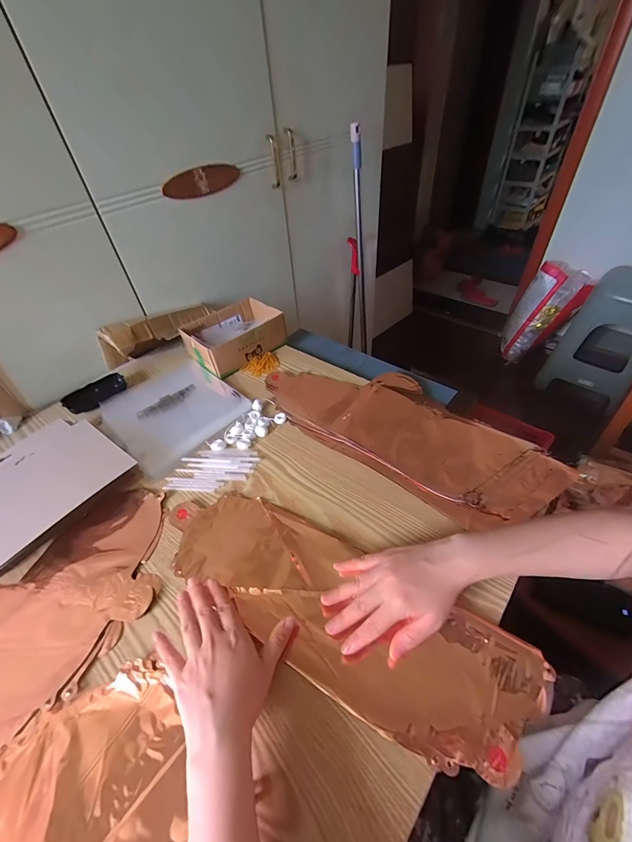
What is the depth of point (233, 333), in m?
0.701
